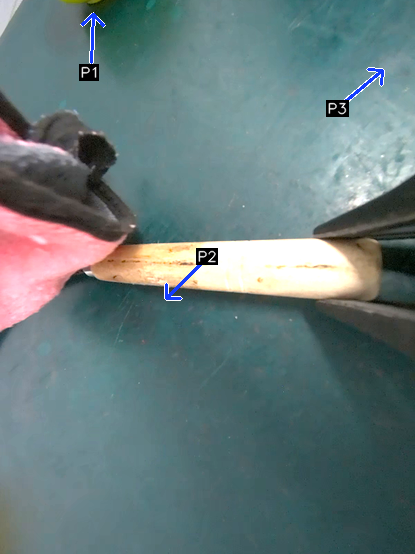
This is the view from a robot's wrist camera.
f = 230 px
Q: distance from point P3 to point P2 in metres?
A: 0.142
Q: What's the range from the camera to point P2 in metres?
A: 0.128
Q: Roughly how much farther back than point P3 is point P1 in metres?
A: 0.098
